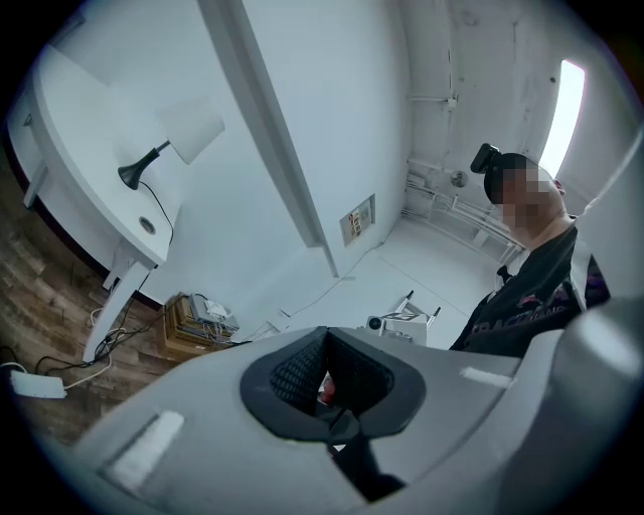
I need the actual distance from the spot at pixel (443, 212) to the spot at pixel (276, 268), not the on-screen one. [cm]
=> Straight line: 231 centimeters.
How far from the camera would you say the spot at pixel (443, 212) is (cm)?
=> Roughly 182 centimeters from the viewpoint.
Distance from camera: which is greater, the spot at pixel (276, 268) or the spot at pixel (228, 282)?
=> The spot at pixel (276, 268) is farther.
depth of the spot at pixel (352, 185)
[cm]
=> 126 centimeters from the camera.
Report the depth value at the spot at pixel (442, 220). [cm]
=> Its depth is about 192 centimeters.
